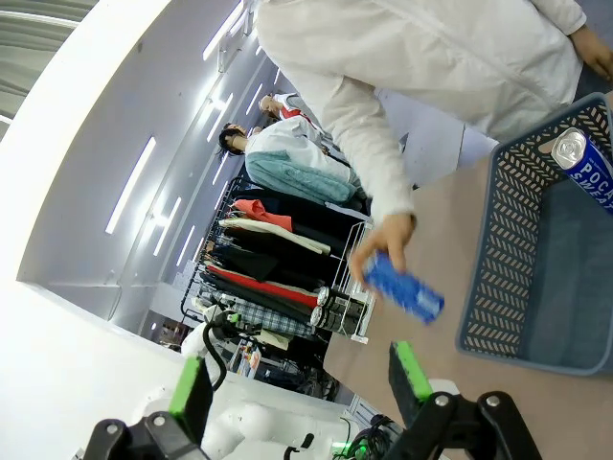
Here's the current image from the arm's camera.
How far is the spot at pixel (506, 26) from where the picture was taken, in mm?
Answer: Depth: 394 millimetres.
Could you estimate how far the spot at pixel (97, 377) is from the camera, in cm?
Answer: Close to 104.3 centimetres.
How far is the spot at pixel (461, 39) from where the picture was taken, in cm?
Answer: It's 43.4 centimetres away.
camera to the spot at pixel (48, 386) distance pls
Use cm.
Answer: Looks like 96.8 centimetres.
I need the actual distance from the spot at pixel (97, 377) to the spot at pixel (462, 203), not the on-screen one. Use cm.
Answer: Roughly 130.4 centimetres in a straight line.
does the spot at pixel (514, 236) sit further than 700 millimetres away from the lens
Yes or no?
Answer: No.
